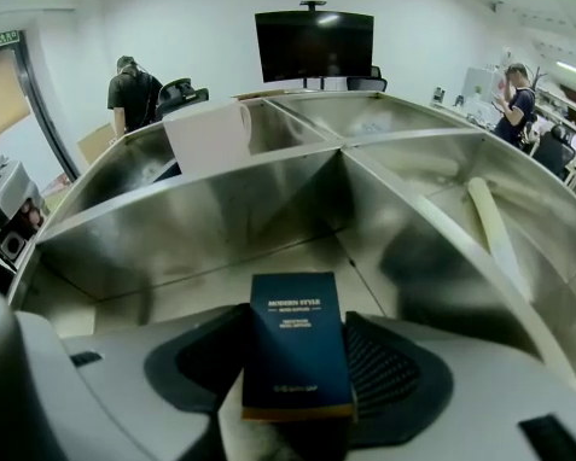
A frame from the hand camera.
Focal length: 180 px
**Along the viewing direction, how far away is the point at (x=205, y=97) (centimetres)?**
121.8 cm

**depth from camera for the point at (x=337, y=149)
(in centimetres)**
9.9 cm

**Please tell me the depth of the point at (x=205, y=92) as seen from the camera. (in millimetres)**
1202 mm

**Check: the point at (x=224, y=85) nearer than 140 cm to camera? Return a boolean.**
False

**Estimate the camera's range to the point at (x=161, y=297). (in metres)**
0.130 m

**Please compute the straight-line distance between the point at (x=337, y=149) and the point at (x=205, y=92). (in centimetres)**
169.6 cm

